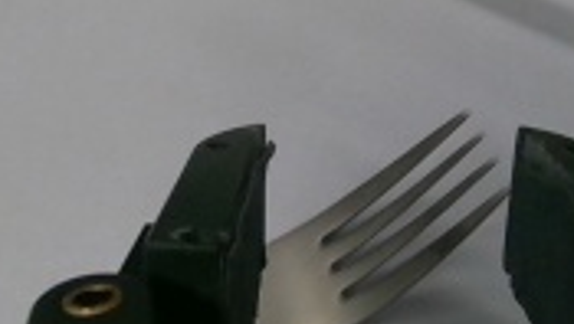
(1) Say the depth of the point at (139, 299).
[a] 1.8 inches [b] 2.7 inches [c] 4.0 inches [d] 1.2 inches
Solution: [b]
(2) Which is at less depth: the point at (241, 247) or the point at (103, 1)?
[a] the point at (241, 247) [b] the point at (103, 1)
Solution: [a]
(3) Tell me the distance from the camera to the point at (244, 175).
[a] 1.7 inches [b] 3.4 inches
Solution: [b]
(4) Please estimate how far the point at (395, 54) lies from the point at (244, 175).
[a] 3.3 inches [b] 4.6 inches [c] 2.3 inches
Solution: [a]
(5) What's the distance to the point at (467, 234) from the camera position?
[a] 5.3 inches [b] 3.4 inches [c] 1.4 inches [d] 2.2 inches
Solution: [a]
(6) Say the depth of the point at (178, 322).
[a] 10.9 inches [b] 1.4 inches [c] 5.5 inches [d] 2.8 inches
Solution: [d]
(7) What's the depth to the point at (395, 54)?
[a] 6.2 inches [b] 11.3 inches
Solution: [a]
